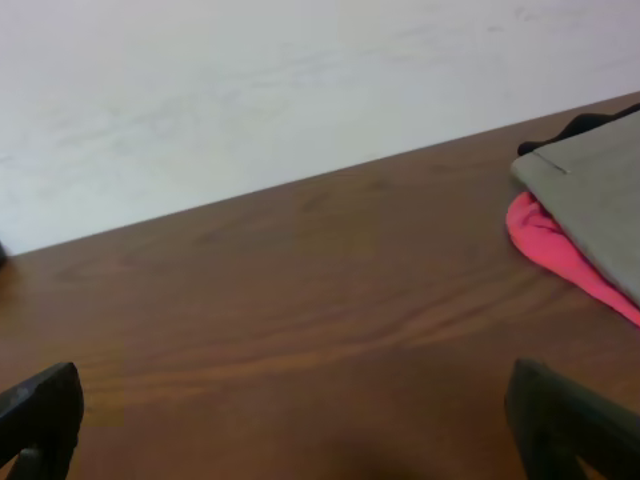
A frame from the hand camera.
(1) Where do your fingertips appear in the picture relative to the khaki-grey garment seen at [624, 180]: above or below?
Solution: below
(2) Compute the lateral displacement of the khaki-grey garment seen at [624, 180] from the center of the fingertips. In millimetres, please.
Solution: right: 282 mm
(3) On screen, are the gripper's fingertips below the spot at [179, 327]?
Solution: yes
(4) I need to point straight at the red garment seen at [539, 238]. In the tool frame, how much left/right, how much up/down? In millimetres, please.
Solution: right: 206 mm, down: 78 mm
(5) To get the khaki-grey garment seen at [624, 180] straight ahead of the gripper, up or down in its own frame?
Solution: down
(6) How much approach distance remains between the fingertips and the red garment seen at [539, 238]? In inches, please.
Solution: approx. 10.1 in
